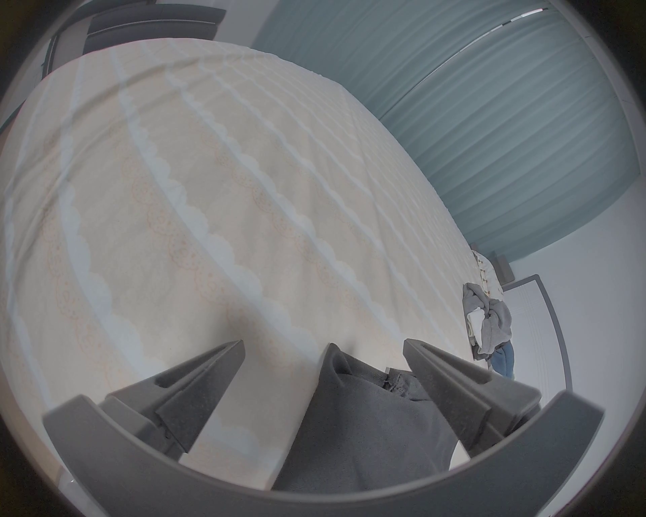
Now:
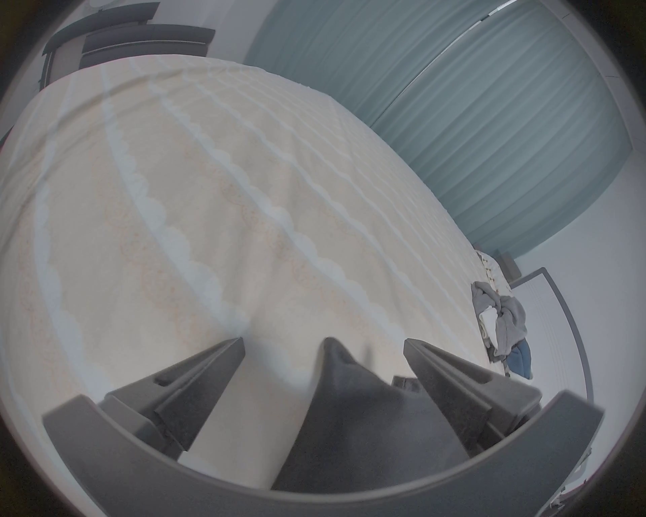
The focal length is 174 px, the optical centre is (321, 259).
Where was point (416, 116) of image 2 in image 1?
[426, 113]
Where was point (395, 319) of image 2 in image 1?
[392, 315]
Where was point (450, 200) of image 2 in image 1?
[453, 199]
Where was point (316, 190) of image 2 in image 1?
[332, 197]
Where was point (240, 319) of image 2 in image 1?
[277, 313]
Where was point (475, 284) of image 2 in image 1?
[467, 285]
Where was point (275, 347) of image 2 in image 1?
[303, 334]
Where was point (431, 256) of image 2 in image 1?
[428, 258]
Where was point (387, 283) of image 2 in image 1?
[388, 284]
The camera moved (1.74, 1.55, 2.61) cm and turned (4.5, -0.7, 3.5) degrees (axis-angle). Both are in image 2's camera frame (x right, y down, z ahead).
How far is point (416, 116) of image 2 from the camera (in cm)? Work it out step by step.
Same point in image 1: (426, 113)
Lens distortion: too large to triangulate
Depth ≈ 94.8 cm
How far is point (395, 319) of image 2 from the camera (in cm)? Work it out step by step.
Same point in image 1: (392, 315)
Lens distortion: small
Without the rotation = (392, 315) rotated by (-4.5, 0.7, -3.5) degrees = (400, 326)
Parallax in y = 326 − 319 = 7 px, too small to triangulate
Depth ≈ 15.3 cm
